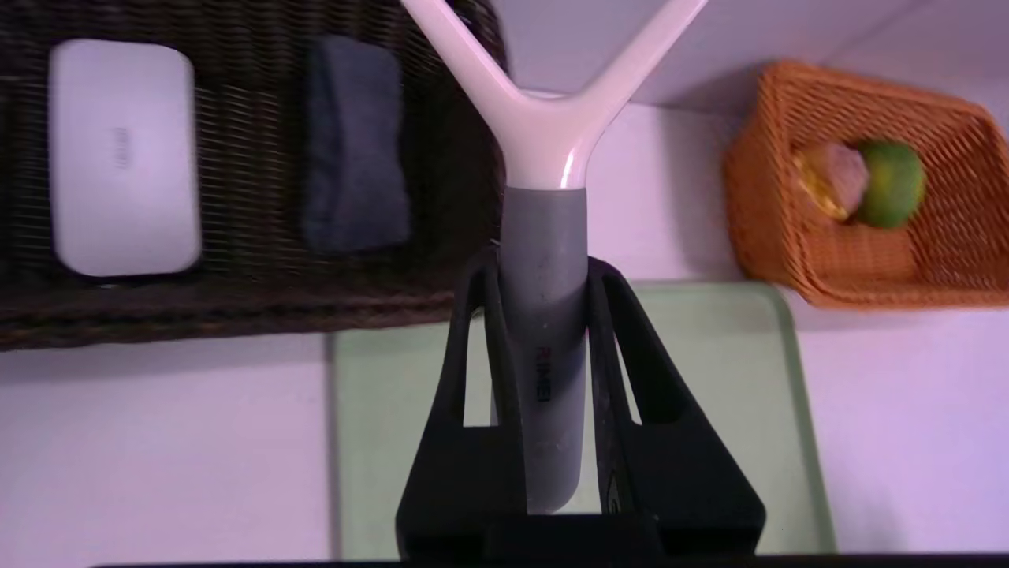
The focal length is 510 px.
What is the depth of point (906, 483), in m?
0.466
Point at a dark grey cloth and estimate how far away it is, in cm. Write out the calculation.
Position in the image: (355, 215)
Edges: (356, 42), (356, 251)
Size in pixels = 251 − 42 = 209 px
Real size ≈ 12.1 cm
Depth = focal length × real size ÷ size in pixels = 510 × 12.1 ÷ 209 = 29.5 cm
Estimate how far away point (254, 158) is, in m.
0.330
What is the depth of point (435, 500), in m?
0.070
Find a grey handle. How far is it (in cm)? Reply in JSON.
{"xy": [545, 215], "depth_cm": 10.8}
